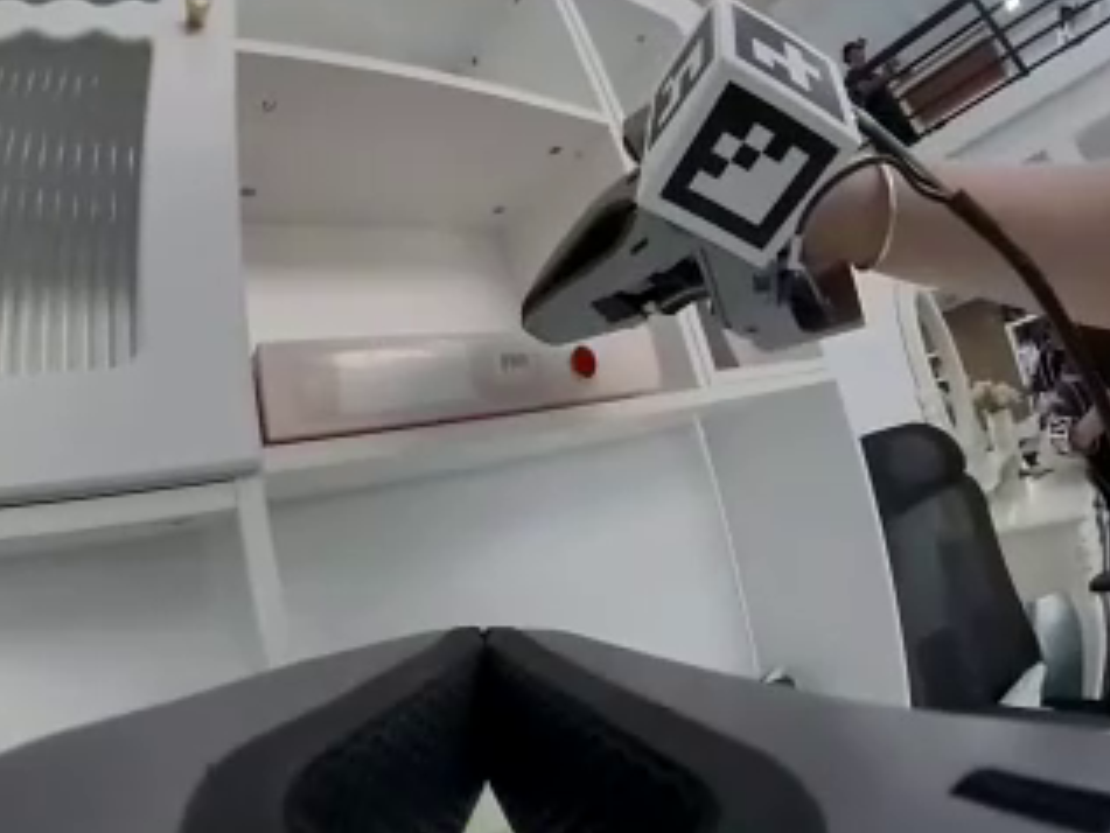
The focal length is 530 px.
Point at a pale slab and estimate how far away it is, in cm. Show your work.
Position in the image: (425, 386)
Edges: (458, 333), (463, 420)
Apparent size = √((463 - 458)² + (420 - 333)²) = 87 px
Actual size ≈ 5.6 cm
Depth = focal length × actual size / apparent size = 530 × 5.6 / 87 = 34.1 cm
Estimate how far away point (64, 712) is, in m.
0.315
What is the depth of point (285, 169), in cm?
46.8
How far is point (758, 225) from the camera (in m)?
0.188
